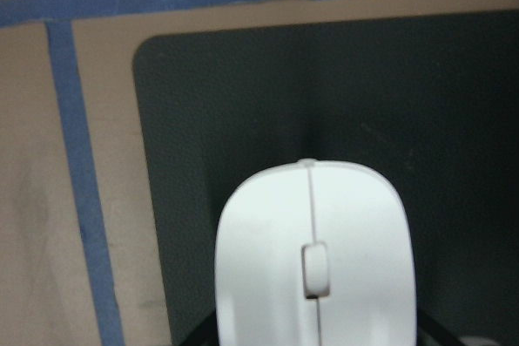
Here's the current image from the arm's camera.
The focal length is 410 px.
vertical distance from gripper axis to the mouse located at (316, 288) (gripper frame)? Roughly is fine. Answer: up: 1in
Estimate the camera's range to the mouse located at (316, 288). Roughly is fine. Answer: about 5in
